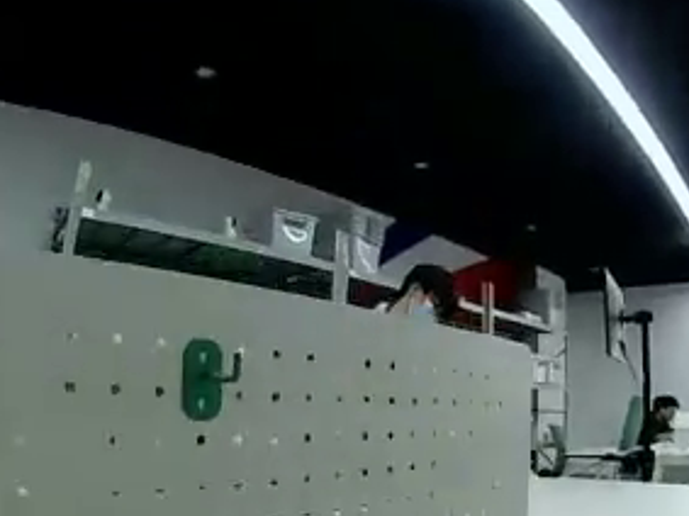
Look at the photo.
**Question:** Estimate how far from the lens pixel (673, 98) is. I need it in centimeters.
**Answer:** 258.1

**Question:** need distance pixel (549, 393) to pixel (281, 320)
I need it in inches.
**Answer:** 184.9

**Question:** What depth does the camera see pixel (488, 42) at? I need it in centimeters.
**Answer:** 244.8

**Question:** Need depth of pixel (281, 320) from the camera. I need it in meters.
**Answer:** 0.321

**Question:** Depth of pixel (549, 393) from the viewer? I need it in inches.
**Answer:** 174.1

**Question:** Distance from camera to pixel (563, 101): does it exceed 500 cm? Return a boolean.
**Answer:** False

